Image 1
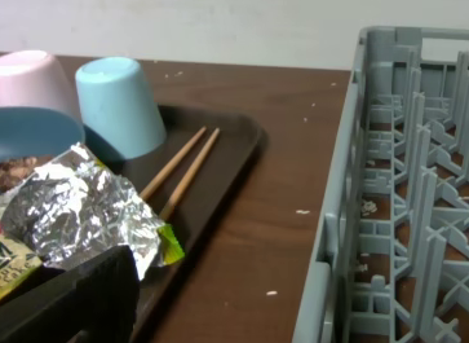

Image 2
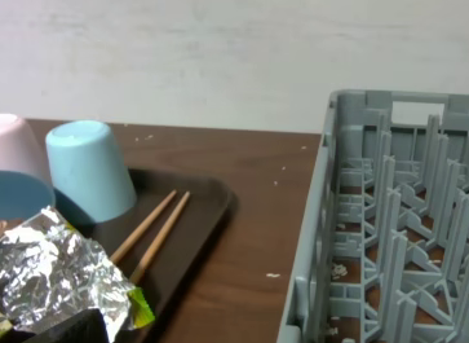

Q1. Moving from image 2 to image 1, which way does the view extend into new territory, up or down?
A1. Down.

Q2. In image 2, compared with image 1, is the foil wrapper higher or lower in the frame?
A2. Lower.

